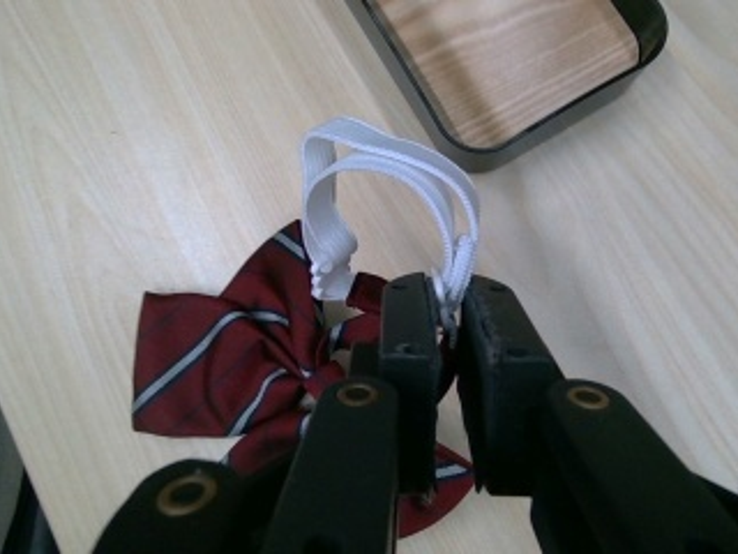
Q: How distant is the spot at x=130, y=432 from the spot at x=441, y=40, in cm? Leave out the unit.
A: 22.0
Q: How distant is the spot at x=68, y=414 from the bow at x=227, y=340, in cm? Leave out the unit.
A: 8.6
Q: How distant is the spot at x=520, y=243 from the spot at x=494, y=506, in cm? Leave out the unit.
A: 11.2
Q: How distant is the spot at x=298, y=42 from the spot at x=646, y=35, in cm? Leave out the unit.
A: 15.2
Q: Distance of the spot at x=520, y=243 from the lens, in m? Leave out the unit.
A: 0.216
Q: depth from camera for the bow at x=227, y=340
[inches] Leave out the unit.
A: 8.3
